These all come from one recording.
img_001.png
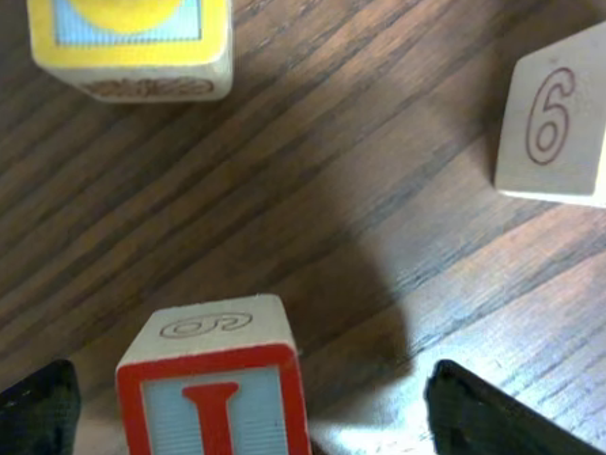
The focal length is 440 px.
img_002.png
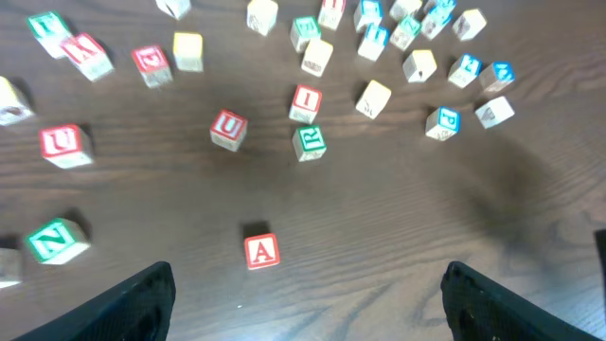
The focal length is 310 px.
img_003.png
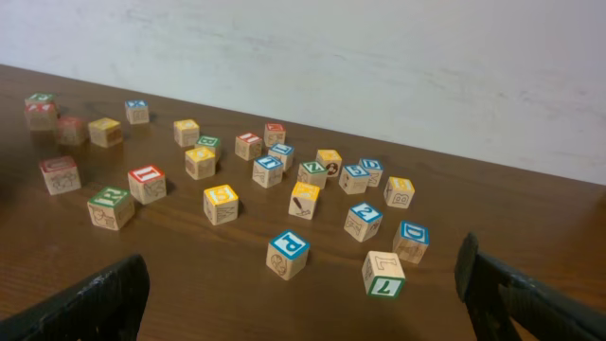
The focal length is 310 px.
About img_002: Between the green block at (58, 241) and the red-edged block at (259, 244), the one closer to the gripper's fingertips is the red-edged block.
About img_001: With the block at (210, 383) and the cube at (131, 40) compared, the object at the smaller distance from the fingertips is the block.
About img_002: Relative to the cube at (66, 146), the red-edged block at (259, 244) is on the right in the image.
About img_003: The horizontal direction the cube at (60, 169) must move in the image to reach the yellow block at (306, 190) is right.
